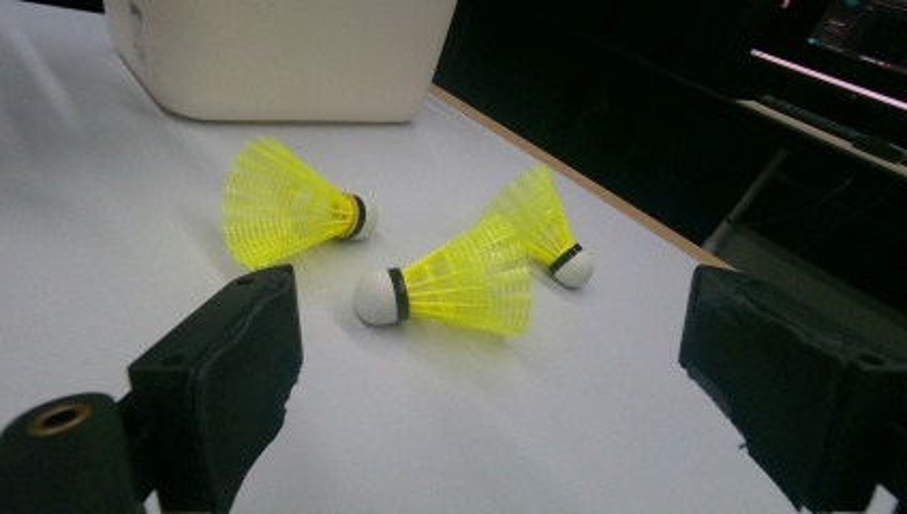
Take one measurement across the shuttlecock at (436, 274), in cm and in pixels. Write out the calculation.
True size ≈ 7.8 cm
Opposite edges: (366, 274), (529, 274)
Size in pixels = 529 - 366 = 163 px
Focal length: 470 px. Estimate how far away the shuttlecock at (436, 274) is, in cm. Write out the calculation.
Distance from the camera = focal length * true size / size in pixels = 470 * 7.8 / 163 = 22.5 cm
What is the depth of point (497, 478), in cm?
18.5
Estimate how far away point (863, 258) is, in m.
1.422
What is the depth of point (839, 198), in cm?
141.1
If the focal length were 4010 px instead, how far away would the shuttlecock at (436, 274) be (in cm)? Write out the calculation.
Distance from the camera = focal length * true size / size in pixels = 4010 * 7.8 / 163 = 191.9 cm
